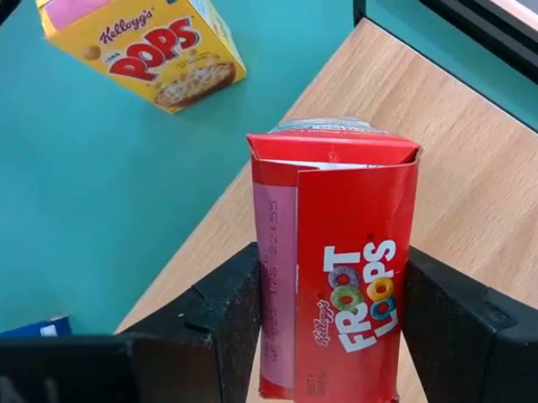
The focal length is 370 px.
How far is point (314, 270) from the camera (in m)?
0.088
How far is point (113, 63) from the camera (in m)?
0.210
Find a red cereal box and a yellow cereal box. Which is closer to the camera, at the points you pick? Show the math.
Red cereal box: pixel (334, 169), depth ≈ 8.5 cm
Yellow cereal box: pixel (155, 44), depth ≈ 21.1 cm
Compare the depths: 8.5 < 21.1
Closer: red cereal box
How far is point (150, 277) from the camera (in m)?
0.286
